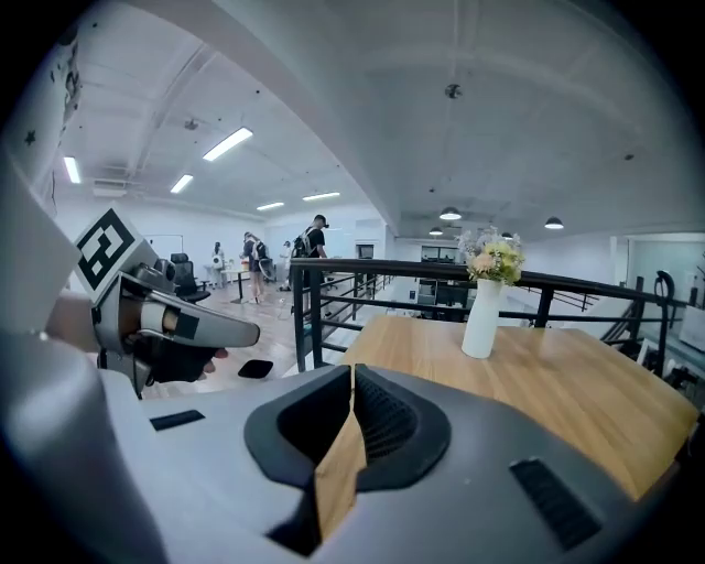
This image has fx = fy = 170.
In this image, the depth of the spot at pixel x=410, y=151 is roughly 2.7 meters.
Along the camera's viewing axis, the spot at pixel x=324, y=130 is 1.1 meters out.
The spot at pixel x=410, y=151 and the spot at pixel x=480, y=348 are 3.7 meters apart.
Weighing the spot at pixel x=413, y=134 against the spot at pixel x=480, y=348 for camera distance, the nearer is the spot at pixel x=480, y=348.
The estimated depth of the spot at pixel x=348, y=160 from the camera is 1.6 meters.
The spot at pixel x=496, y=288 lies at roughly 0.4 meters from the camera.
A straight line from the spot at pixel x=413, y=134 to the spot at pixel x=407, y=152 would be 0.5 meters long.
